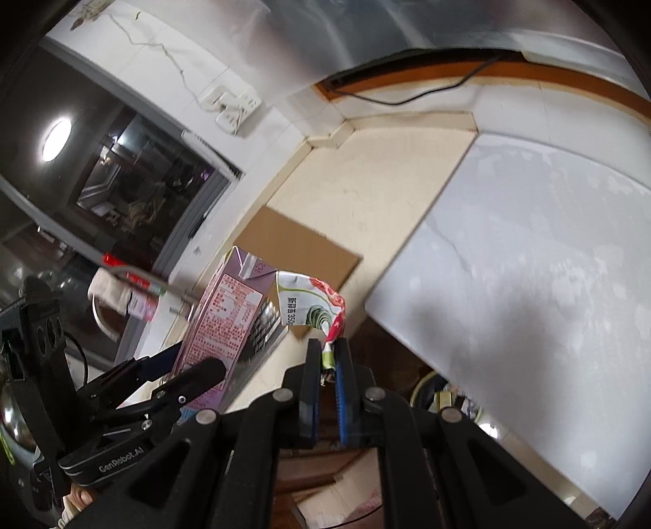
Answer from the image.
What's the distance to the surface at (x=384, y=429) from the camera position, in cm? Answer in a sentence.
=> The camera is separated from the surface at (x=384, y=429) by 6.1 cm.
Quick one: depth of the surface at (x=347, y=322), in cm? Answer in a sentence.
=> The estimated depth of the surface at (x=347, y=322) from the camera is 35.3 cm.
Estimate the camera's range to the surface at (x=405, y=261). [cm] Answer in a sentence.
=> From the viewpoint of this photo, the surface at (x=405, y=261) is 32.6 cm away.
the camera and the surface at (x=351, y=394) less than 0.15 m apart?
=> Yes.
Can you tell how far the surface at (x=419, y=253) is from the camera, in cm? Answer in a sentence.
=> In this image, the depth of the surface at (x=419, y=253) is roughly 31.7 cm.
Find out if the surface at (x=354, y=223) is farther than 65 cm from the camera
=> No.
